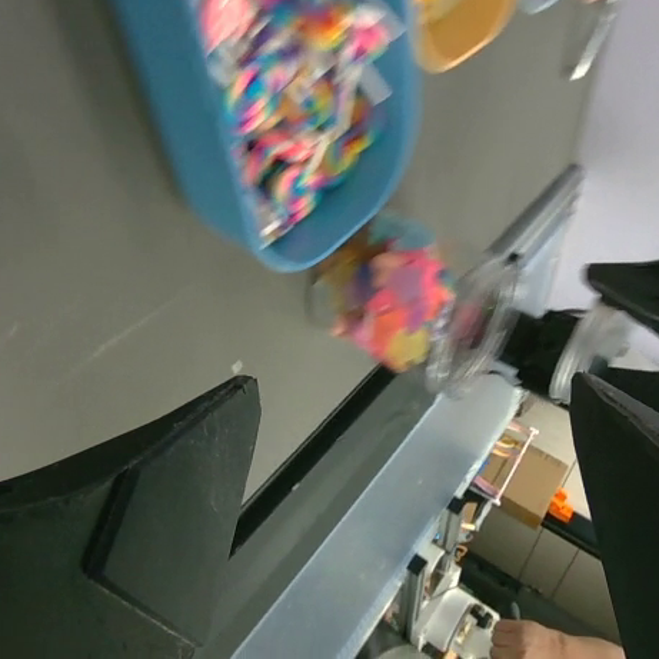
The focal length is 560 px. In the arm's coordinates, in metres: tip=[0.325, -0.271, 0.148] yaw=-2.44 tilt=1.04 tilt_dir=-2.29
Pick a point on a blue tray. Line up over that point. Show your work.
Blue tray: at (155, 9)
Where the gripper would land: (111, 249)
Error right in the picture ~ 0.022 m
Error up in the picture ~ 0.077 m
Picture right, in the arm's axes = (cos(yaw), sin(yaw)) = (cos(-2.44), sin(-2.44)) = (-0.764, -0.645)
Picture up, in the arm's axes = (-sin(yaw), cos(yaw)) = (0.645, -0.764)
Move = error right * picture right + error up * picture up = 0.022 * (-0.764, -0.645) + 0.077 * (0.645, -0.764) = (0.033, -0.073) m
Goal = tip + move = (0.325, -0.271) + (0.033, -0.073) = (0.358, -0.344) m
Distance to move = sqrt(0.033**2 + (-0.073)**2) = 0.080 m
Lined up already (within 0.02 m)? 0.080 >= 0.02, so no
